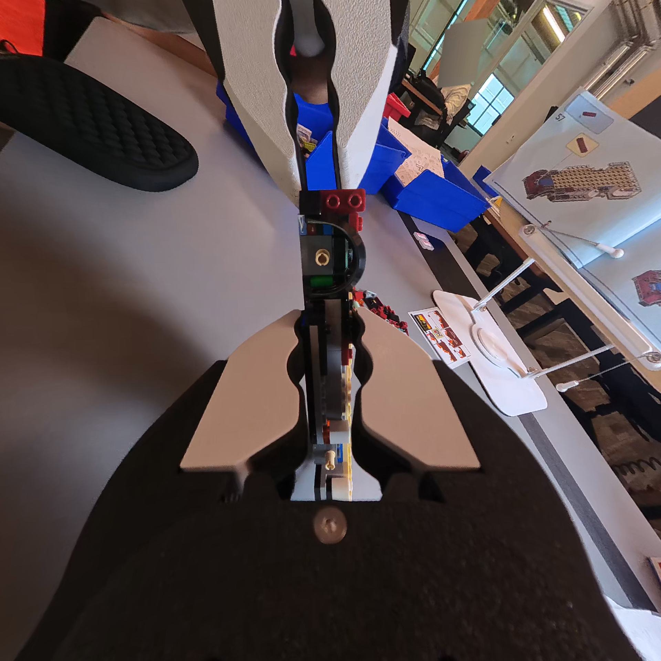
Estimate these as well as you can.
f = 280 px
How far into the scene is the point at 531,171, counting from the camera?
a: 16.9 cm
b: 24.8 cm
c: 36.6 cm
c
How far into the scene is the point at 10,397, counting from the camera?
a: 24.1 cm
b: 14.6 cm
c: 8.8 cm
b
How far into the scene is the point at 487,370, counting from the camera?
a: 42.0 cm
b: 26.0 cm
a
How far into the scene is the point at 321,62, counting from the camera?
a: 14.9 cm
b: 31.8 cm
a
How far into the scene is the point at 270,184, counting from the camera?
a: 192.7 cm
b: 41.1 cm
c: 417.1 cm
d: 89.0 cm
b
How far into the scene is the point at 278,448, counting from the camera?
a: 3.9 cm
b: 6.8 cm
b
How far does the camera sit from the point at 546,633?
a: 3.8 cm
b: 2.2 cm
a
